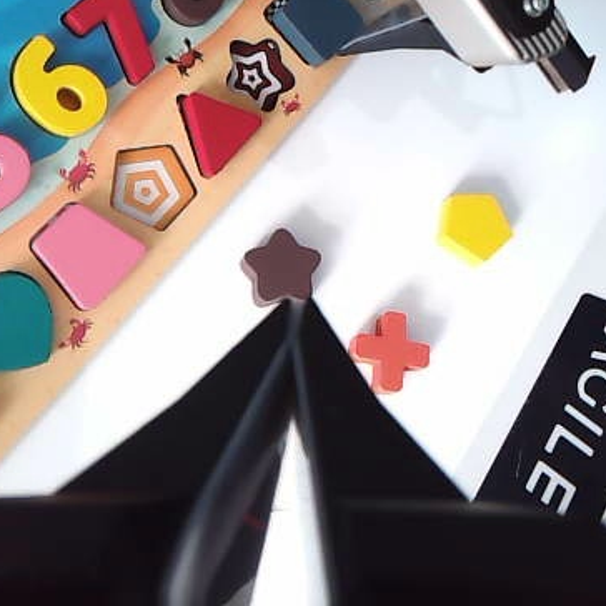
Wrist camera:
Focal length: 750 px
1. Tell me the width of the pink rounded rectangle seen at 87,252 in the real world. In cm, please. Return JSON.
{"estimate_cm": 4}
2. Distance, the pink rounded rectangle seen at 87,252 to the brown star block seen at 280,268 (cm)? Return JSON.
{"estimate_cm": 8}
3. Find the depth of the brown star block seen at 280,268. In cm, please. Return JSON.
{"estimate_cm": 33}
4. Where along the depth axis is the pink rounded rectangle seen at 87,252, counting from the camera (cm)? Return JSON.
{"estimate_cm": 30}
